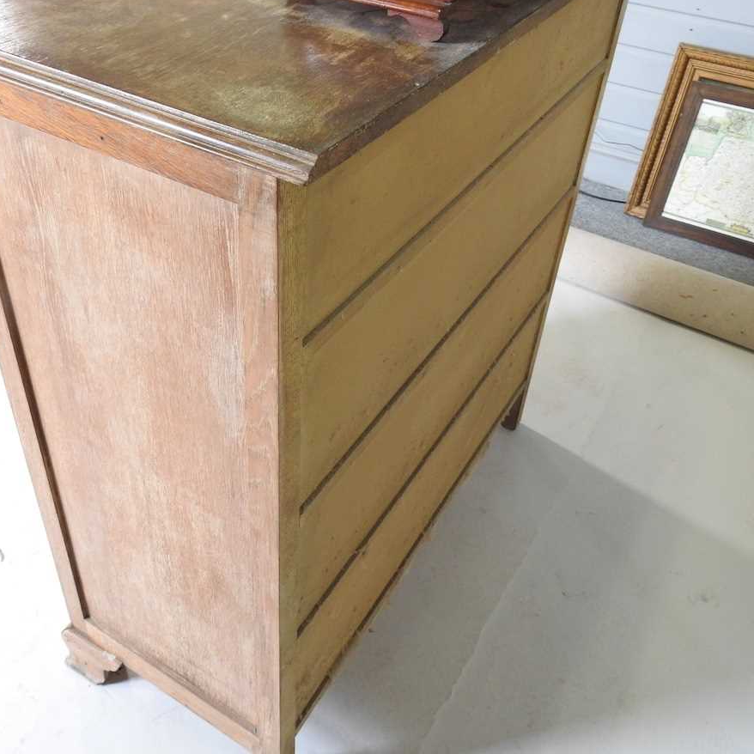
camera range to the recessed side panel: 5.2 ft
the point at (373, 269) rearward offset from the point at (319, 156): 0.8 ft
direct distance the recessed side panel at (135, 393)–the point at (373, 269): 1.1 ft
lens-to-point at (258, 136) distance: 4.2 ft
